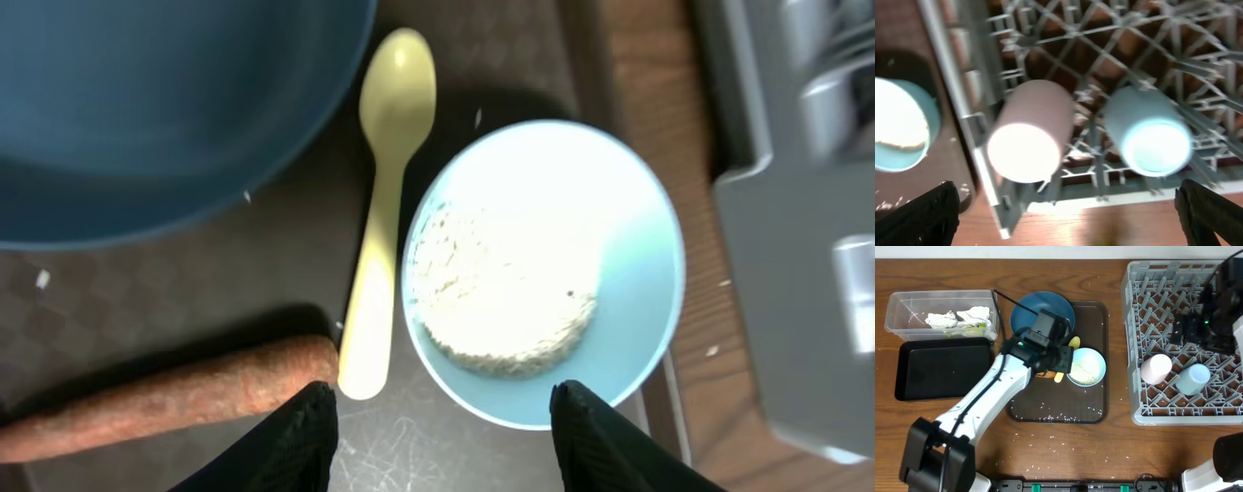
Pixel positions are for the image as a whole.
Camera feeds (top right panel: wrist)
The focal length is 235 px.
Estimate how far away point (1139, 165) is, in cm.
19.3
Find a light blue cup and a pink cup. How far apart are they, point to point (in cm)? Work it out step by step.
Light blue cup: at (1152, 141), depth ≈ 18.6 cm
Pink cup: at (1028, 130), depth ≈ 17.5 cm
Gap in the image plane ≈ 9.8 cm
Depth gap = 18.6 - 17.5 = 1.1 cm
Straight-line distance = sqrt(gap in the image plane^2 + depth gap^2) = sqrt(9.8^2 + 1.1^2) = 9.9 cm
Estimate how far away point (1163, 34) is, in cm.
24.9
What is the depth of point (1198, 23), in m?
0.25
